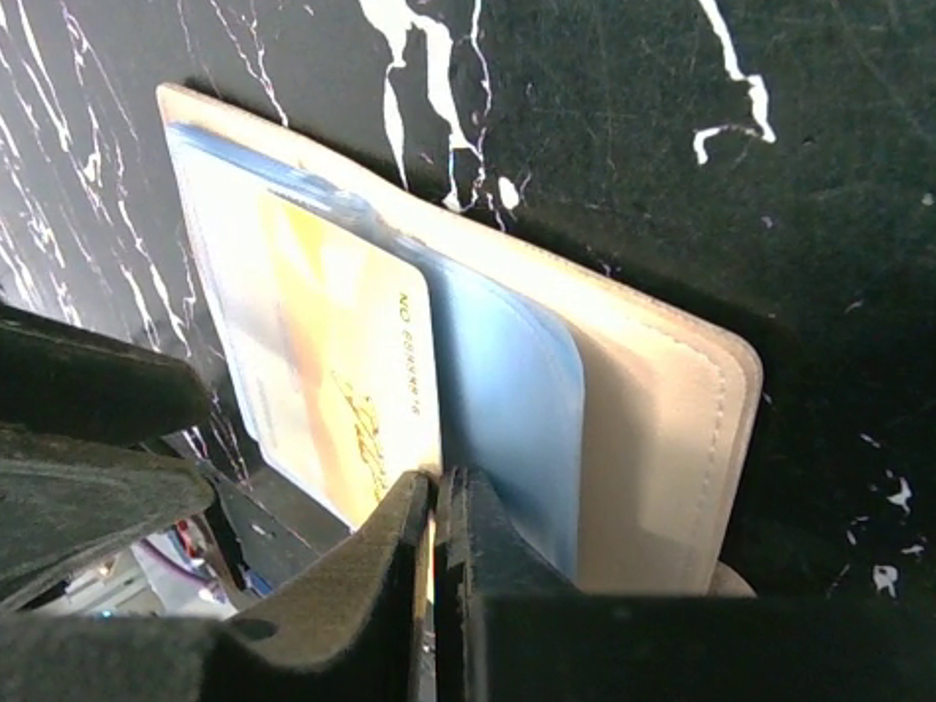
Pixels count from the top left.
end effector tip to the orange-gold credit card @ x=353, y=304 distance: 4 cm
